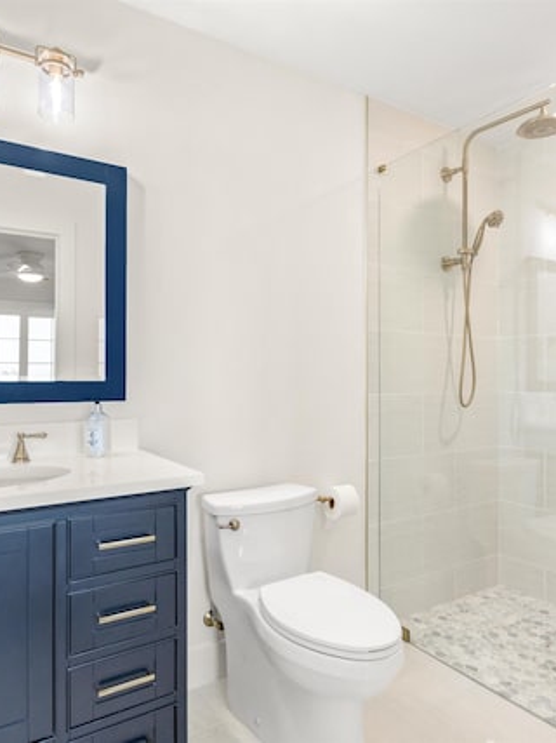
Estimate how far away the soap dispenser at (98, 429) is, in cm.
178.6
